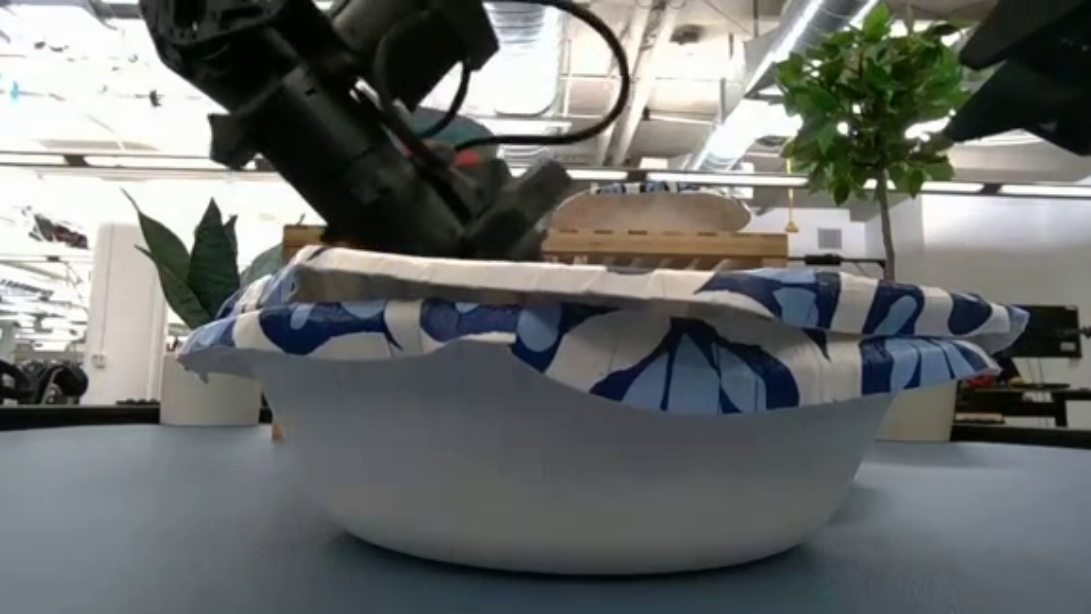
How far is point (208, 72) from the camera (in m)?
0.310
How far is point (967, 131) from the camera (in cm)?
28.7
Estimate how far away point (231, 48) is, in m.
0.309
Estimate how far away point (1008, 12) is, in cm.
24.6
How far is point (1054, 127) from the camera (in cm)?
33.6
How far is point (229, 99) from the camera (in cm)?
33.5
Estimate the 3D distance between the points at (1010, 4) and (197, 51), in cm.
36.6
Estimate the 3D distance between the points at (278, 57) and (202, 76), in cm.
3.9
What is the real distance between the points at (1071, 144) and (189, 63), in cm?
46.3
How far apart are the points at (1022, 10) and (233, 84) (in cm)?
35.9
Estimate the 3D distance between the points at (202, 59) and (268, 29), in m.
0.036
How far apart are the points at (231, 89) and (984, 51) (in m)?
0.351
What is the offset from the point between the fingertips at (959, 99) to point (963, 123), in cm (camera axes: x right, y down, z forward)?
1.4, 0.5, 1.8
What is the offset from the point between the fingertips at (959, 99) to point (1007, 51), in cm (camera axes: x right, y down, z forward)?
0.3, -1.0, -2.4
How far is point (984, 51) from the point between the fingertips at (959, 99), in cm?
2.6
